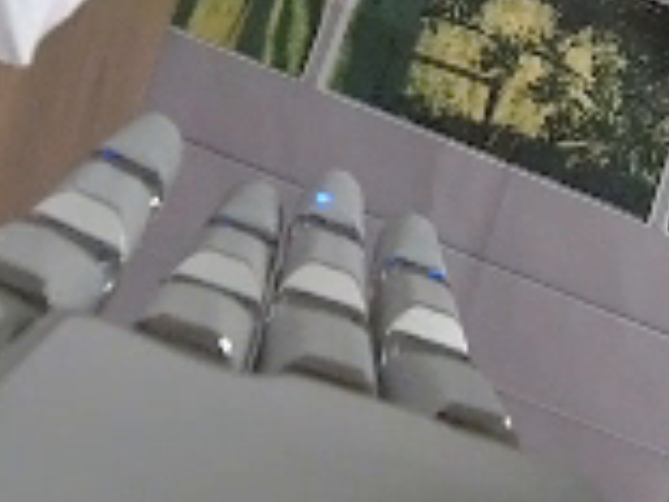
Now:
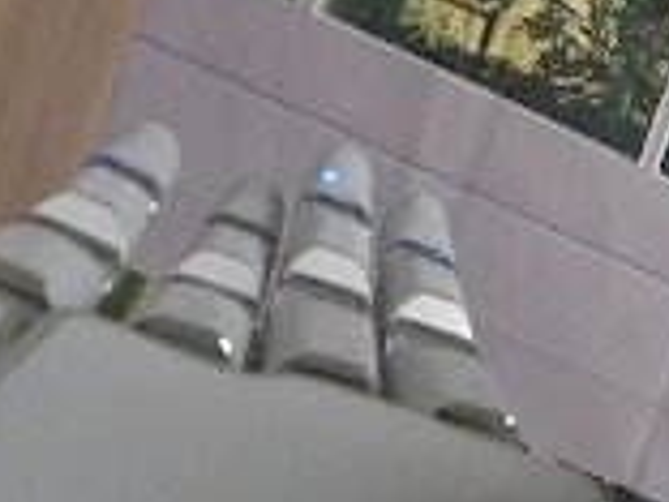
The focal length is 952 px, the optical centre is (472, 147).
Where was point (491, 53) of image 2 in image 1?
[495, 120]
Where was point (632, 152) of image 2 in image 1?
[641, 211]
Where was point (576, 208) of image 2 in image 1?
[587, 269]
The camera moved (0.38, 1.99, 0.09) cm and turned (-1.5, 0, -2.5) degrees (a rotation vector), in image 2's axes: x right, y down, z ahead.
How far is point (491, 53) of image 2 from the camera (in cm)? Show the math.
Match in image 1: (495, 120)
Lens distortion: small, but non-square pixels can throw off triangulation
Estimated depth: about 51.4 cm
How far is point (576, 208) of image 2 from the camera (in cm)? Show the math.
Match in image 1: (587, 269)
Lens distortion: small, but non-square pixels can throw off triangulation
Estimated depth: about 51.7 cm
